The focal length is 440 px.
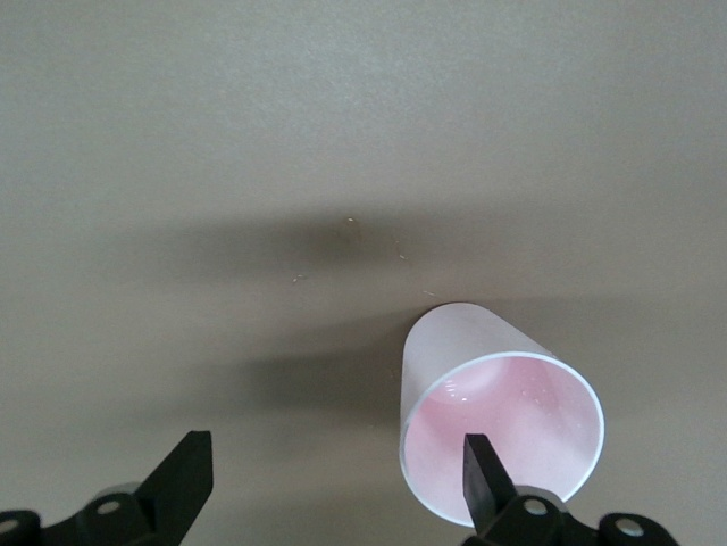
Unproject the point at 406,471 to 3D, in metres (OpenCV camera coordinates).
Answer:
(0.015, 0.073, 0.167)

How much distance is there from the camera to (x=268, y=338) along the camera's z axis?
235mm

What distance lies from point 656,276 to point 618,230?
0.118ft

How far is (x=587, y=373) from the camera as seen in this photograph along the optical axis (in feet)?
0.821

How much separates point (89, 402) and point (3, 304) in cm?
6.6

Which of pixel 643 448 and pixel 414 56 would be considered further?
pixel 643 448

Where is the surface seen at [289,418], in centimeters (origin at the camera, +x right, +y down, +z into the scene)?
(-4.4, 8.0, 25.0)

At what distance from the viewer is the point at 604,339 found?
0.801ft

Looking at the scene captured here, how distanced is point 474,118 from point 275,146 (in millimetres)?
94

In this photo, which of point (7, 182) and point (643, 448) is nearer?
point (7, 182)

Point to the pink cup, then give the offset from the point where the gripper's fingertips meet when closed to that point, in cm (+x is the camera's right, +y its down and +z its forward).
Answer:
[499, 427], offset (7.4, 1.0, 4.7)

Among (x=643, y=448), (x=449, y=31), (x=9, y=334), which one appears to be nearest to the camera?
(x=449, y=31)

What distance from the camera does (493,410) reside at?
0.722ft

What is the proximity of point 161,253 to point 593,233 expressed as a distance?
8.65 inches

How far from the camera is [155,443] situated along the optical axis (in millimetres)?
251

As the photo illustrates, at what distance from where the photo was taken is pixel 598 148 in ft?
0.700

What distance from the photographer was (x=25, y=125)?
199 mm

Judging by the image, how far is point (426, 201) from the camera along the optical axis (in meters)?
0.217
